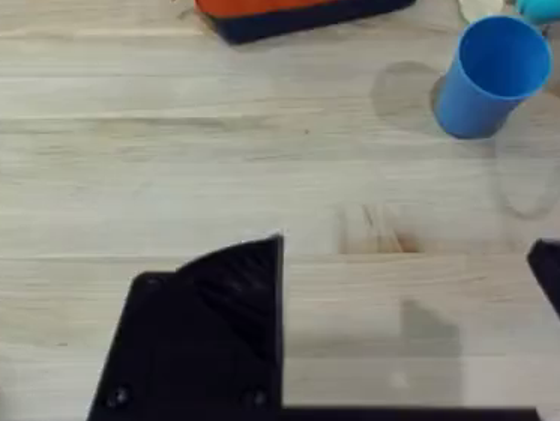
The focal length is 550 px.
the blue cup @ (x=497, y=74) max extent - 11.4 cm
